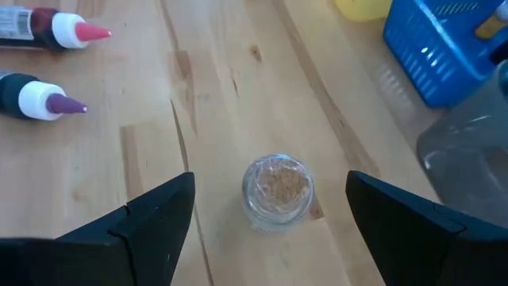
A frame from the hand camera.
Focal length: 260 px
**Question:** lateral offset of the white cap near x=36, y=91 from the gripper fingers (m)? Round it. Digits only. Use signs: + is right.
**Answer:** -0.16

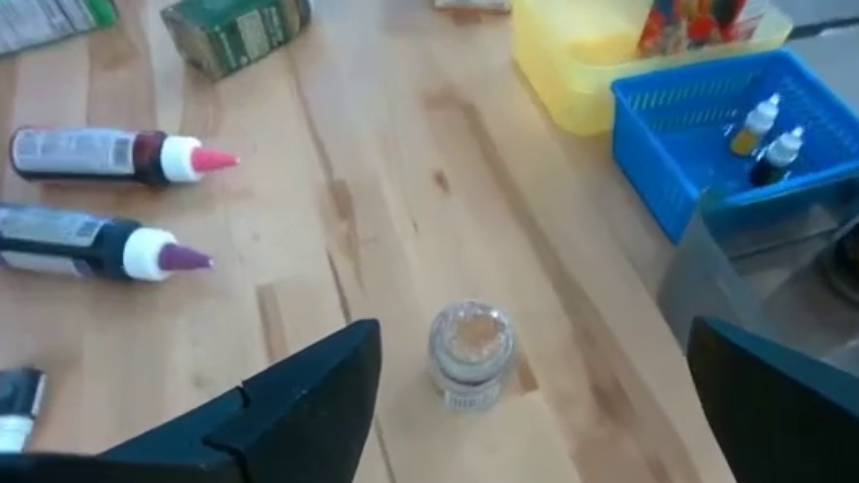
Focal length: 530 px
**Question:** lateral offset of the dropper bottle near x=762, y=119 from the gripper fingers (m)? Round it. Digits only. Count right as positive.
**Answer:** 0.18

